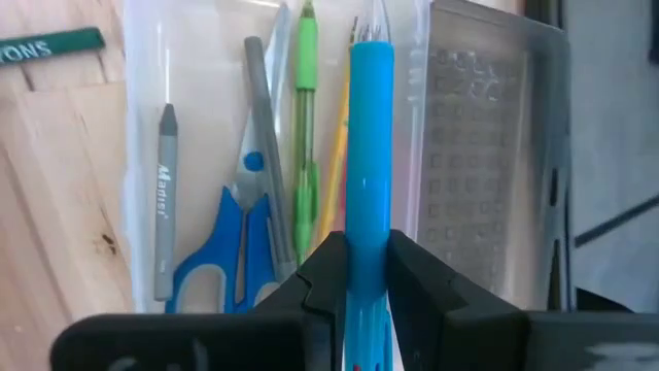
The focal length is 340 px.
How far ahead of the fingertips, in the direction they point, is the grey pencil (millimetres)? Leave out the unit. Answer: 41
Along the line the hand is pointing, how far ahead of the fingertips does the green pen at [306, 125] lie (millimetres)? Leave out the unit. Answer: 76
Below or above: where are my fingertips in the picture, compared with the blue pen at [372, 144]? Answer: below
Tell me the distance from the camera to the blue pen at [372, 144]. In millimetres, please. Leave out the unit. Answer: 94
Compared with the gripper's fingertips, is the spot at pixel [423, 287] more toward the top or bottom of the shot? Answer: bottom
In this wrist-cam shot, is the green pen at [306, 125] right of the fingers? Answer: no
